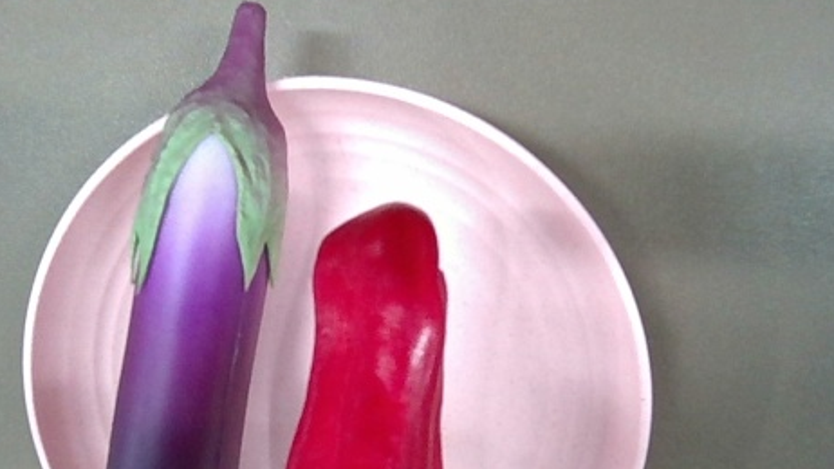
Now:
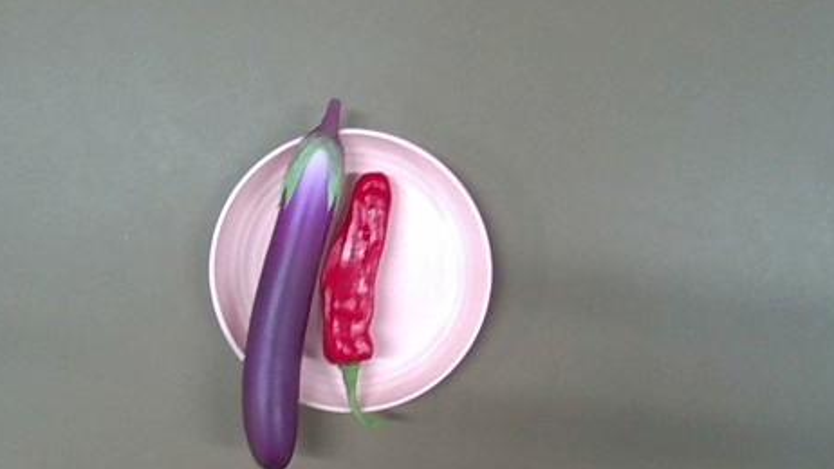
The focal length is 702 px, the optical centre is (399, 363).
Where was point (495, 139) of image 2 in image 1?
[647, 79]
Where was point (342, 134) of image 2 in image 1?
[276, 91]
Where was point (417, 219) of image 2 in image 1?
[469, 271]
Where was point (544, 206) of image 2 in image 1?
[761, 230]
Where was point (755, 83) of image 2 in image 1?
out of view
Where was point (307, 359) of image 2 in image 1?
out of view
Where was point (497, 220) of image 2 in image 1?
[649, 267]
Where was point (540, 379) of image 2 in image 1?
out of view
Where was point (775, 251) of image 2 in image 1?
out of view
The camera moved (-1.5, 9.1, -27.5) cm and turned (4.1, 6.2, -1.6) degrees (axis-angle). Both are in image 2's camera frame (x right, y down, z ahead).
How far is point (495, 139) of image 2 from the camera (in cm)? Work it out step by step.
In image 1: (647, 79)
Lens distortion: small
Without the rotation = (647, 79) rotated by (-4.1, -6.2, 1.6) degrees = (566, 149)
Disparity in x = 566 - 495 = 71 px
Pixels from centre = 566 - 399 = 167 px
Depth = (focal length × move right - pixels from centre × move ahead) / disparity = (702 × (-1.5) - 167 × (-27.5)) / 71 = (-1053 - (-4592.5)) / 71 = 3539.5 / 71 = 49.9 cm
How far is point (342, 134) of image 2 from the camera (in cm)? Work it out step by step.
In image 1: (276, 91)
Lens distortion: small
Without the rotation = (276, 91) rotated by (-4.1, -6.2, 1.6) degrees = (207, 137)
Disparity in x = 207 - 342 = -135 px
Pixels from centre = 207 - 399 = -192 px
Depth = (focal length × move right - pixels from centre × move ahead) / disparity = (702 × (-1.5) - (-192) × (-27.5)) / (-135) = (-1053 - 5280) / (-135) = -6333 / (-135) = 46.9 cm
